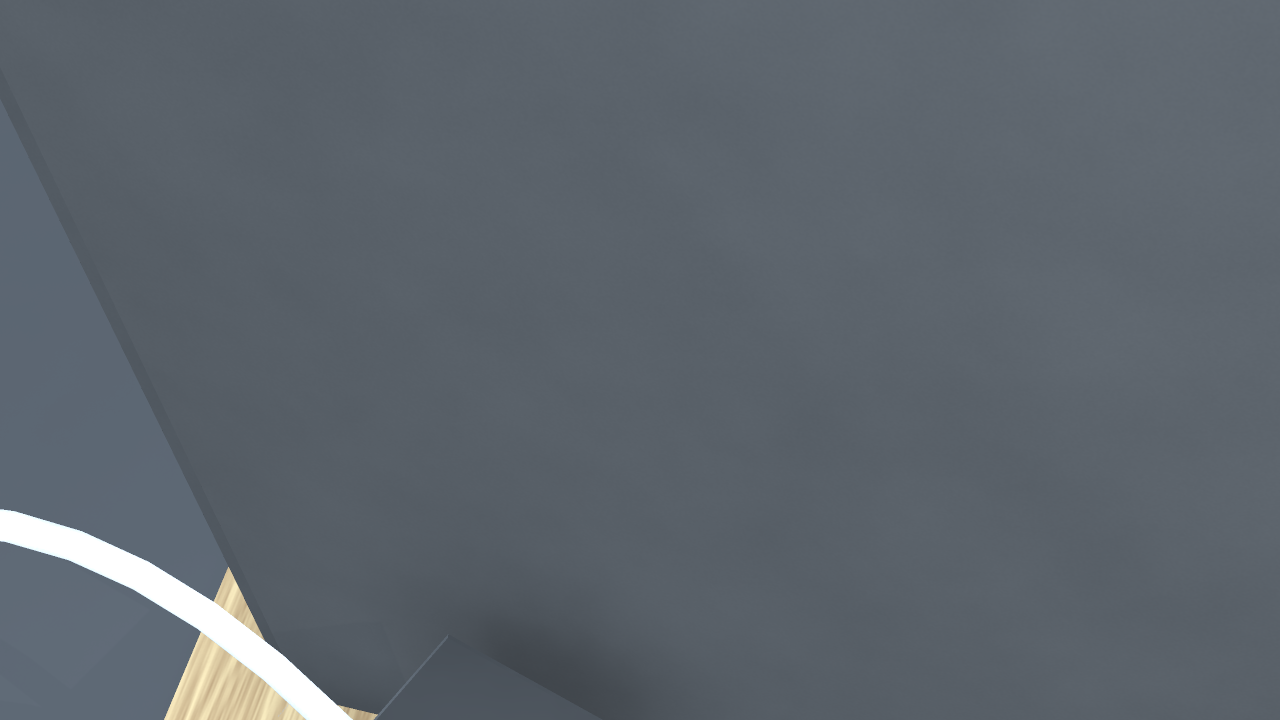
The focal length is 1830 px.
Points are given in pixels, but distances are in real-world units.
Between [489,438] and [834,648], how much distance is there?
0.11 metres

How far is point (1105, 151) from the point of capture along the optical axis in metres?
0.34

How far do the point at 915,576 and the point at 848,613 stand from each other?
2.9 centimetres

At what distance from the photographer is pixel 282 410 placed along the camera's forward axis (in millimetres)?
497

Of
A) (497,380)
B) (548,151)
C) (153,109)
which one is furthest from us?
(497,380)

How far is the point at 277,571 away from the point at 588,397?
0.16 metres

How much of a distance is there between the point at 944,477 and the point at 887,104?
110mm

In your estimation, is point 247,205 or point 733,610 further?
point 733,610

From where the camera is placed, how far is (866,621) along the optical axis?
47.9 centimetres

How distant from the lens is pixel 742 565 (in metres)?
0.48

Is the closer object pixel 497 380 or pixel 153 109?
pixel 153 109

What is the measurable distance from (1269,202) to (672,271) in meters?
0.13

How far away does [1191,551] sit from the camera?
1.362 feet

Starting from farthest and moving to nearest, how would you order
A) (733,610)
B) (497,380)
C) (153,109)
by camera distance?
(733,610) > (497,380) > (153,109)

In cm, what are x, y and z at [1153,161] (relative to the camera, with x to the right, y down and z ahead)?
(9.5, -3.7, 33.8)

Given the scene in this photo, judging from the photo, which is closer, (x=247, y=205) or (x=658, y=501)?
(x=247, y=205)

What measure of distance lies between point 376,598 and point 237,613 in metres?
0.12

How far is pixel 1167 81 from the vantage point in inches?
12.77

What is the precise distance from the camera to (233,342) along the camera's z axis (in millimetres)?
481

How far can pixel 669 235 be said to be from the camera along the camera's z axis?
39.6 cm

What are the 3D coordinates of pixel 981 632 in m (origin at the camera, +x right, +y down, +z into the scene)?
(0.087, 0.069, 0.465)

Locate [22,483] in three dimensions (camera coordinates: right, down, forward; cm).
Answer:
(-24.0, 4.8, 71.0)

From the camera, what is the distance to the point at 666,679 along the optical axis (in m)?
0.53
